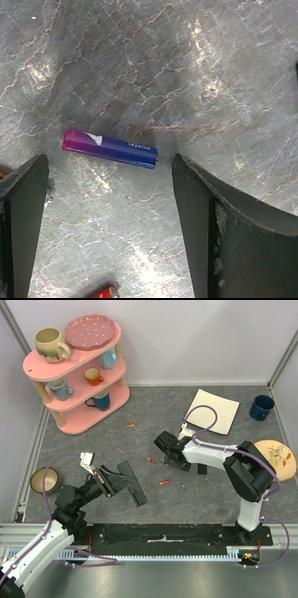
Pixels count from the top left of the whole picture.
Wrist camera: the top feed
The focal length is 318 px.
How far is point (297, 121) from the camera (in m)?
0.143
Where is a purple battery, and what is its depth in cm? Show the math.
Pixel: (109, 149)
Edges: (63, 138), (157, 159)
Span in the image = √((157 − 63)² + (159 − 138)²) = 96 px
True span ≈ 4.4 cm
Depth = focal length × true span ÷ span in the image = 318 × 4.4 ÷ 96 = 14.6 cm
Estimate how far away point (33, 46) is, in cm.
13.5
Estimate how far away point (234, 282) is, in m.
0.079
